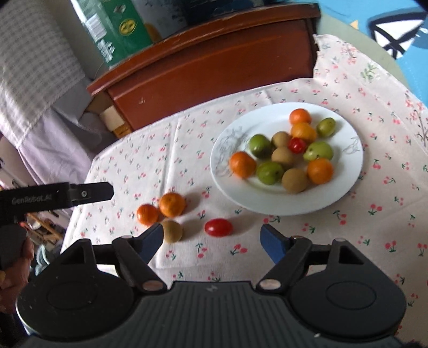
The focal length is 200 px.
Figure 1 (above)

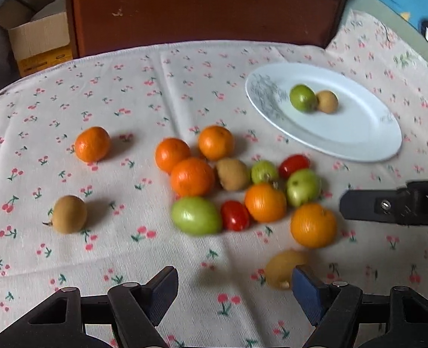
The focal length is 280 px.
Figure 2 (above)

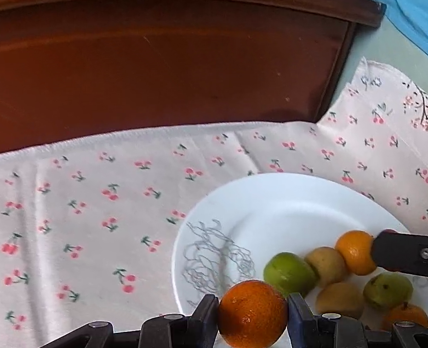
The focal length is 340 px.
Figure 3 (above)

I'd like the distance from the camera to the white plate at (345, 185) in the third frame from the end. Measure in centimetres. Around 17.5 centimeters.
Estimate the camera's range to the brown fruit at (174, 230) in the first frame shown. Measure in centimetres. The camera is 21.7 centimeters from the brown fruit at (174, 230) in the first frame shown.
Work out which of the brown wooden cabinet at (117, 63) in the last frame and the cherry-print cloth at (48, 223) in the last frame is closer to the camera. The cherry-print cloth, I think.
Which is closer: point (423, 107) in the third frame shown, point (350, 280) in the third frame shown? Point (350, 280) in the third frame shown is nearer.
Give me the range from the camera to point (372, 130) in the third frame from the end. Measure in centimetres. Estimated at 21.1 centimeters.
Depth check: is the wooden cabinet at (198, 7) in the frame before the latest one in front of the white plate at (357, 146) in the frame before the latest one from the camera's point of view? no
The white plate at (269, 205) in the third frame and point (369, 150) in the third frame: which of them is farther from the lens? Point (369, 150) in the third frame is deeper.
